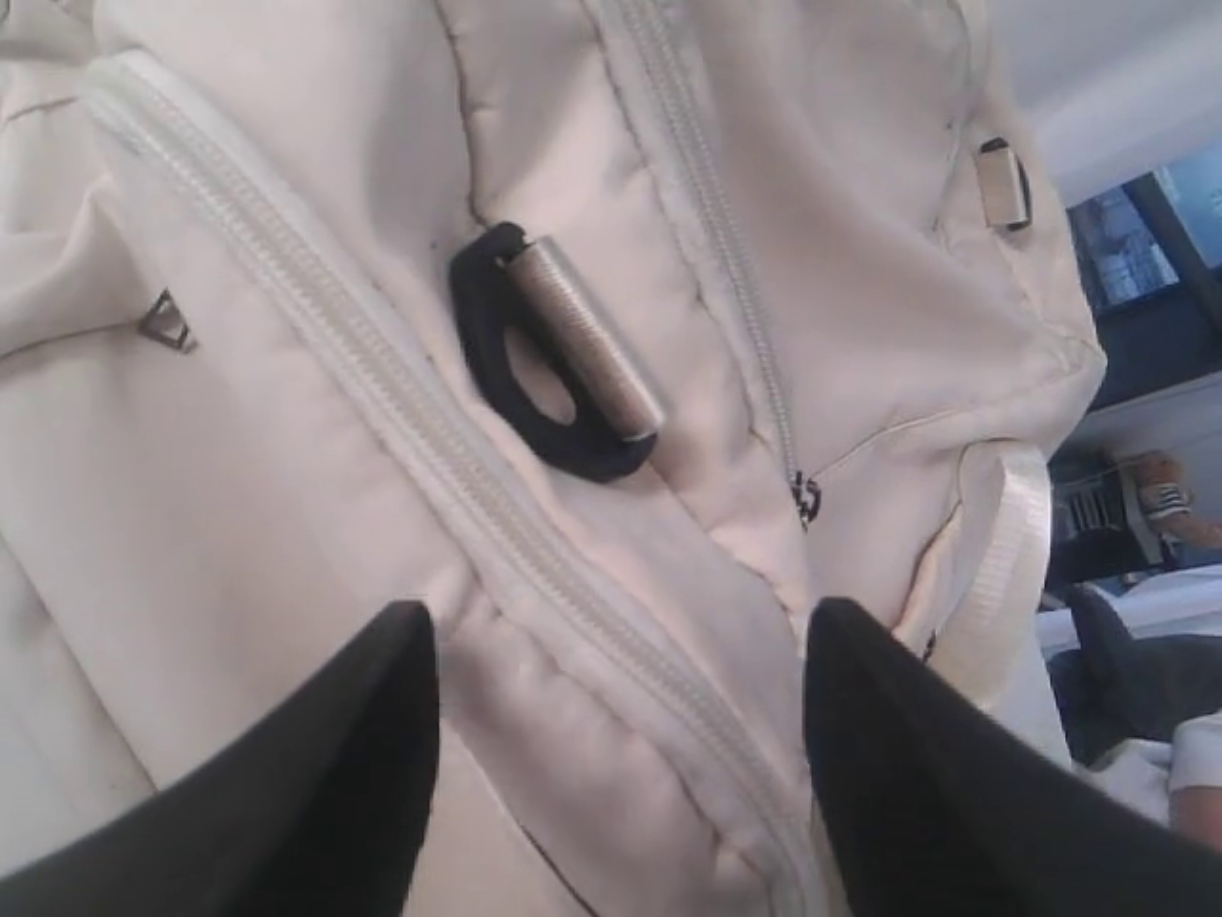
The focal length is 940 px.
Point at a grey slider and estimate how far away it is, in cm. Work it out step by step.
Position in the image: (587, 335)
Edges: (528, 247), (651, 434)
Size in the image = √((651 - 528)² + (434 - 247)²) = 224 px
Actual size ≈ 4.1 cm
Distance = focal length × actual size / size in the image = 940 × 4.1 / 224 = 17.2 cm
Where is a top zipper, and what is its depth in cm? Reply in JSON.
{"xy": [340, 316], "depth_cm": 13.5}
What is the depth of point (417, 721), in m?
0.11
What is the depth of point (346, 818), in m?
0.08
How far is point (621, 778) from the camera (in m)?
0.15
